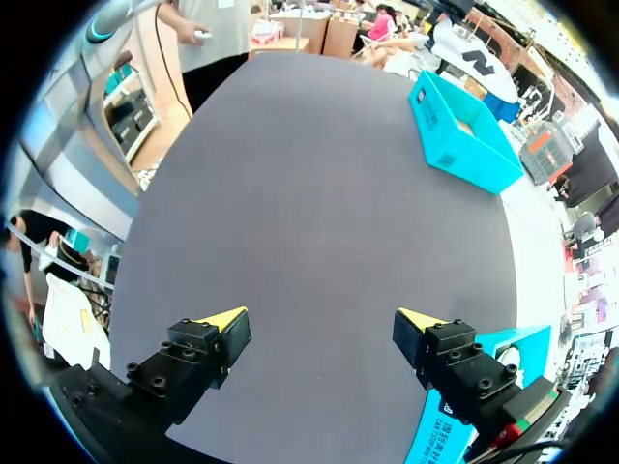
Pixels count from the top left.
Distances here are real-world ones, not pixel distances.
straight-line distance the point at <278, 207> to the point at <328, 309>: 19.1 centimetres
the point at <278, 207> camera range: 34.7 centimetres
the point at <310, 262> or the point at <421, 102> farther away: the point at <421, 102>
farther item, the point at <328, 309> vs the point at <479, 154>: the point at <479, 154>
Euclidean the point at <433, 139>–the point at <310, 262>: 42.3 centimetres
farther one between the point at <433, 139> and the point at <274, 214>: the point at <433, 139>
